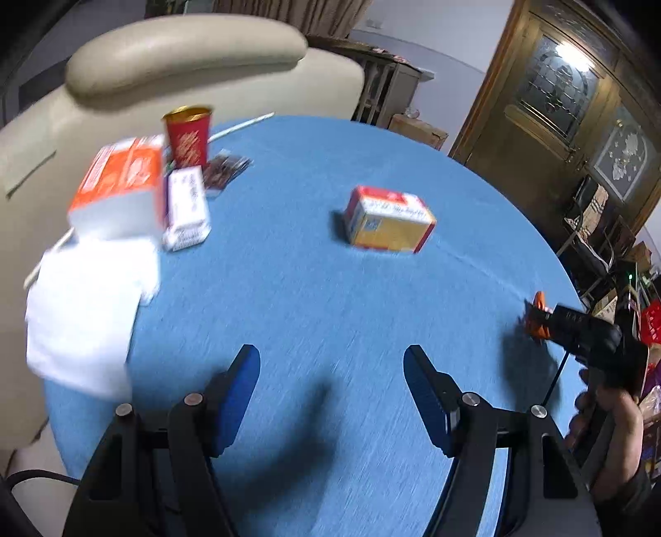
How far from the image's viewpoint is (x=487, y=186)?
51.9cm

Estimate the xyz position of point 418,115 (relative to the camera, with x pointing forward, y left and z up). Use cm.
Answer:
(190.7, -84.2, 159.5)

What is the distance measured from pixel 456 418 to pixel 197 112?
1.302ft

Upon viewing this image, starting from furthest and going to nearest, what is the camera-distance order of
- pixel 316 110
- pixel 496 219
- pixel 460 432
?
pixel 316 110 > pixel 496 219 > pixel 460 432

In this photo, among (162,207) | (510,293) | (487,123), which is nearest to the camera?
(162,207)

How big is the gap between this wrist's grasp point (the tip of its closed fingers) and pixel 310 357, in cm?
5.1

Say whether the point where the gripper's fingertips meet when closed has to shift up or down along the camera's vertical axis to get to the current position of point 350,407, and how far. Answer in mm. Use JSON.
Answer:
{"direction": "down", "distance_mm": 50}

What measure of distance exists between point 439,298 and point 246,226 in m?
0.21

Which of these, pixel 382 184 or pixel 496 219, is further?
pixel 496 219

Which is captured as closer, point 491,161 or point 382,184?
point 382,184

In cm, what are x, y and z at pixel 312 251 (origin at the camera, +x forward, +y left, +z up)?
(23.9, 1.6, 3.0)

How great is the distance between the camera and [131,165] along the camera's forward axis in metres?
0.16

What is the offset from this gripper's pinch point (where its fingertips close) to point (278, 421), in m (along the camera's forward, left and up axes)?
(0.012, 0.033, -0.054)

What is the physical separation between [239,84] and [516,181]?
2561mm

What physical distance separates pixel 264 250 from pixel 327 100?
0.63 m

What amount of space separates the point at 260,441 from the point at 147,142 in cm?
29.6

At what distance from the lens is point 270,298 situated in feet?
0.65

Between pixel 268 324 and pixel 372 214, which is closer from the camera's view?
pixel 268 324

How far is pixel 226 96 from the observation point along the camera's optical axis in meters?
0.37

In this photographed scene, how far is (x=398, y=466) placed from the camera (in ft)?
0.45

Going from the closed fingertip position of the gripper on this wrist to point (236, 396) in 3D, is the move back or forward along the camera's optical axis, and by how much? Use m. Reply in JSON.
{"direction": "back", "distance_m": 0.049}

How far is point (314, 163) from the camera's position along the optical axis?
0.35 metres

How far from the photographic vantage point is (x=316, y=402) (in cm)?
15.7

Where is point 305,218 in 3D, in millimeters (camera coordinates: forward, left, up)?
(267, 26, 70)

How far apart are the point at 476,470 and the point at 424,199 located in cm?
38.2

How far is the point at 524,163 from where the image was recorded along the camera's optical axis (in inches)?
65.98

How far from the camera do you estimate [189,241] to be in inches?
7.94
